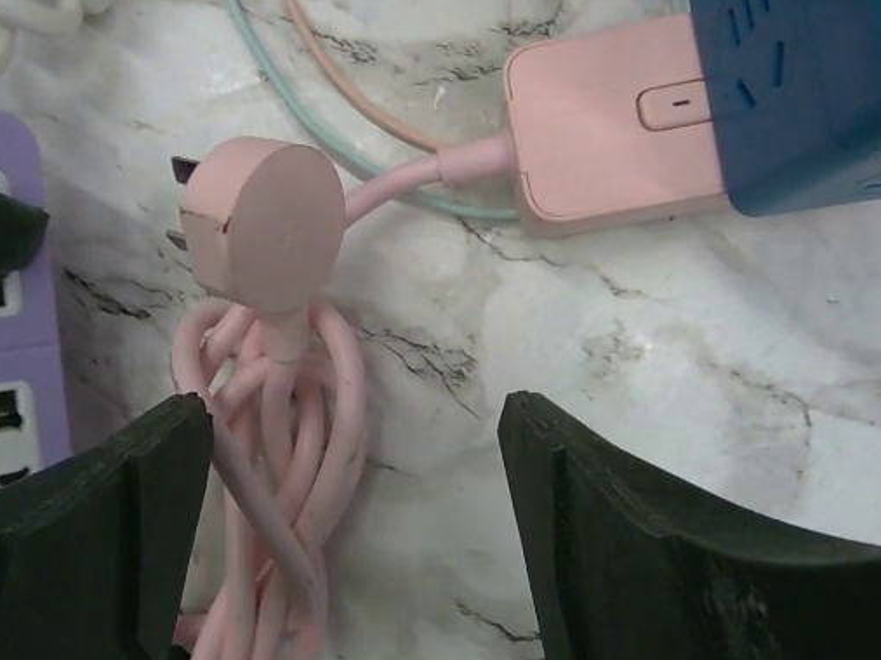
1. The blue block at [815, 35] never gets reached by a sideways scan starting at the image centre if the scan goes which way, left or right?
left
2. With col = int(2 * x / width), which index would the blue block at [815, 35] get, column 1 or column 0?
column 1
